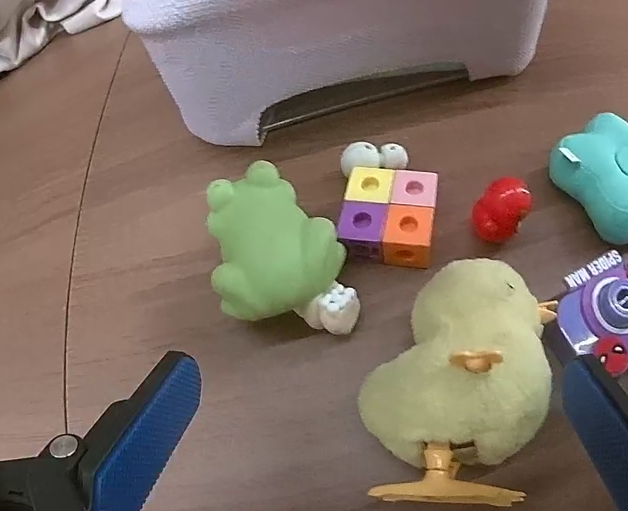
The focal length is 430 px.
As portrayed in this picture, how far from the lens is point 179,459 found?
0.529ft

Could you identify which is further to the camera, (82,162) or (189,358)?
(82,162)

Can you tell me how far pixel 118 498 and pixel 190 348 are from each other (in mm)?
118

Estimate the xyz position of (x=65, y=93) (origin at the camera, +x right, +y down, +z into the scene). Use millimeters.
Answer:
(-245, -147, 343)

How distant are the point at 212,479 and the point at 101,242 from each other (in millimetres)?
148

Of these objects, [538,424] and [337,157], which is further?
[337,157]

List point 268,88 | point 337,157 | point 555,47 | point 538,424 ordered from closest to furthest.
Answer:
point 538,424 < point 268,88 < point 337,157 < point 555,47

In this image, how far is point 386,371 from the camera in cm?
13.5

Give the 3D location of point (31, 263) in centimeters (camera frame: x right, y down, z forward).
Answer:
(-18.6, 0.8, 23.8)

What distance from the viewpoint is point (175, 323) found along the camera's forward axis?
0.195m

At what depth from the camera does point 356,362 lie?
0.168m

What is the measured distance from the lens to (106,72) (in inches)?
13.46

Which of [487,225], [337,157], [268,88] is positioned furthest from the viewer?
[337,157]

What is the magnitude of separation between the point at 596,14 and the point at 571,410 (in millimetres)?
344

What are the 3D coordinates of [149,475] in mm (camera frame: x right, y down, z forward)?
(-39, 49, 84)

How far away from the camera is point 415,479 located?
140 mm

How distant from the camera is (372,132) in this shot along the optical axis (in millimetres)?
231

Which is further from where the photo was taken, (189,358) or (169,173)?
(169,173)

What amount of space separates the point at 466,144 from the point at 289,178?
96mm

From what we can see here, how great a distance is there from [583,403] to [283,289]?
105 millimetres

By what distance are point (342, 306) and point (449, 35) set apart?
0.148 meters

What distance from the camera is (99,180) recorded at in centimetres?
26.0

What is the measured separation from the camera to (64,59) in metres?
0.393
